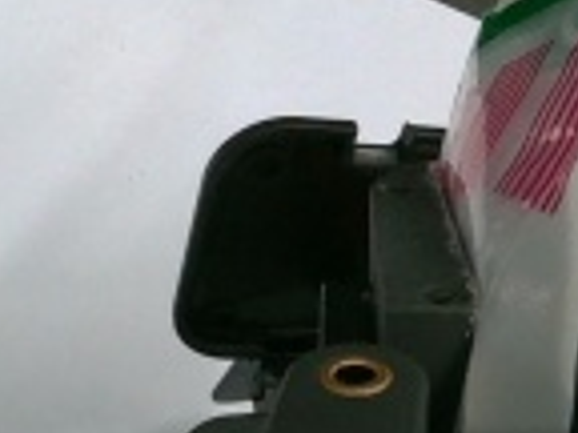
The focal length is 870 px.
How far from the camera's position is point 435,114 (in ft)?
1.417

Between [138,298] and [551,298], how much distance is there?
0.891 ft

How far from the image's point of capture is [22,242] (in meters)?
0.334

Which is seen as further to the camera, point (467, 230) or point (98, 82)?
point (98, 82)

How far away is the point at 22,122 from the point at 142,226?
6.7cm

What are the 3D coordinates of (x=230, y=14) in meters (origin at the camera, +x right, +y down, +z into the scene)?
(-0.028, -0.101, 0.434)

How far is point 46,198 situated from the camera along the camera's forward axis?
13.72 inches

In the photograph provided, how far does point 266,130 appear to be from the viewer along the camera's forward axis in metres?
0.182

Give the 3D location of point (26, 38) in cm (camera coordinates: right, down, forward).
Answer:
(-11.4, -7.9, 39.1)

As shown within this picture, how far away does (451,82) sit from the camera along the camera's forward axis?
1.474 ft

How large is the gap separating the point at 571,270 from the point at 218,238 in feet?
0.420

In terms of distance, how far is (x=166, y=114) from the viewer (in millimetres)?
388

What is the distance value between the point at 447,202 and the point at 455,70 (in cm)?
35.5

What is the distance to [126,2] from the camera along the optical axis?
0.420 meters

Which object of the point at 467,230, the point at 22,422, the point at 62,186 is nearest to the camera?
the point at 467,230

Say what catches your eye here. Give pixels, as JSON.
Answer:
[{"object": "film", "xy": [551, 130]}]

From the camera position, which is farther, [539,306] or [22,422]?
[22,422]

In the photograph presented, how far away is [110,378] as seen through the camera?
12.33 inches
